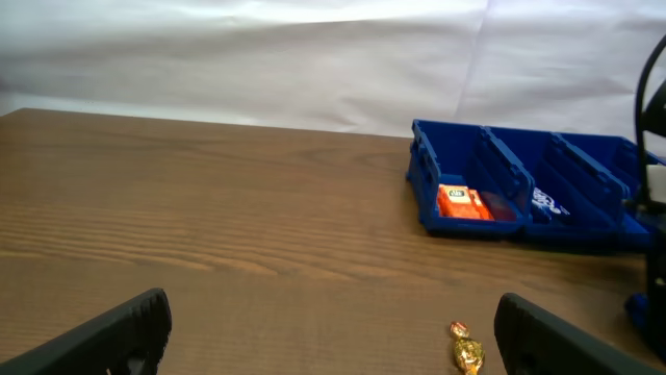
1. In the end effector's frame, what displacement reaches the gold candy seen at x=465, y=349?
3.9 in to the right; 5.8 in down; 4.2 in forward
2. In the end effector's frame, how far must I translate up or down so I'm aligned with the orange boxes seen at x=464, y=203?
4.6 in down
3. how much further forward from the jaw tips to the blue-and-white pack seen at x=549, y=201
about 12.3 in
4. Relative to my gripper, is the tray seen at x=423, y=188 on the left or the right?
right
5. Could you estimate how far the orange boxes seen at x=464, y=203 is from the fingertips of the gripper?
about 13.2 in
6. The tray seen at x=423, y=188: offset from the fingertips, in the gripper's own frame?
3.8 in to the right; 4.2 in down; 11.7 in forward
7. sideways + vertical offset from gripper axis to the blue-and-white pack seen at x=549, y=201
10.2 in to the right; 5.0 in down
